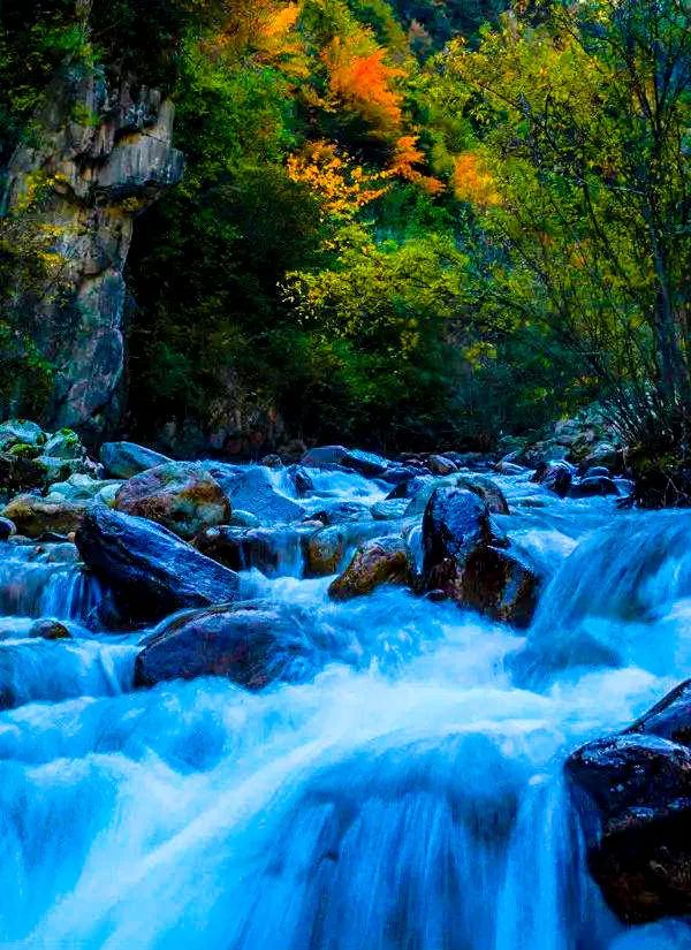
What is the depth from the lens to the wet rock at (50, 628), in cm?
557.0
